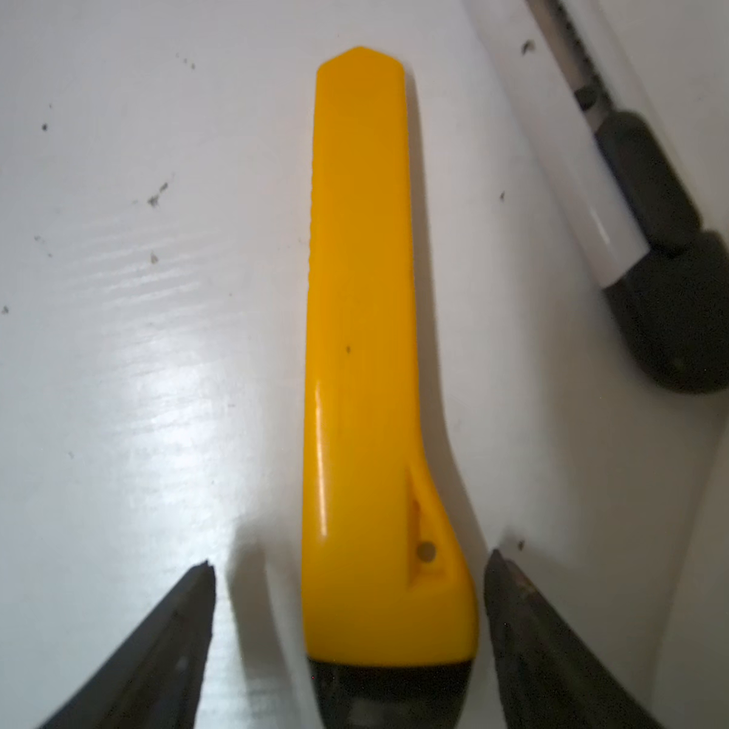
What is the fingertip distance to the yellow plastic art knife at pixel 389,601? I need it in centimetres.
Around 1.4 centimetres.
